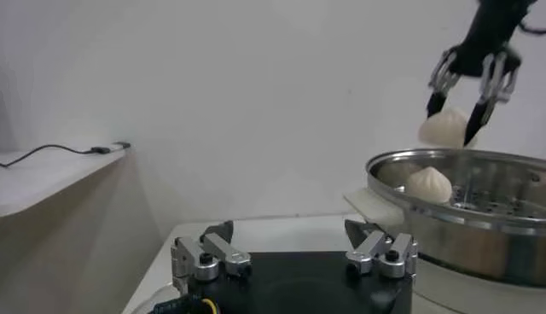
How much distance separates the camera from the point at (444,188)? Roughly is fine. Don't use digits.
forty-seven centimetres
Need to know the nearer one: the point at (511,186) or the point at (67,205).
the point at (511,186)
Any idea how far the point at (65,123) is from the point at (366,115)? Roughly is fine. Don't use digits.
seventy-five centimetres
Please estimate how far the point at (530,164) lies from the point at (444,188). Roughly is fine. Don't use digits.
fourteen centimetres
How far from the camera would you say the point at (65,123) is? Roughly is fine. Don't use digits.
sixty-nine centimetres
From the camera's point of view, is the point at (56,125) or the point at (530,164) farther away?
the point at (56,125)
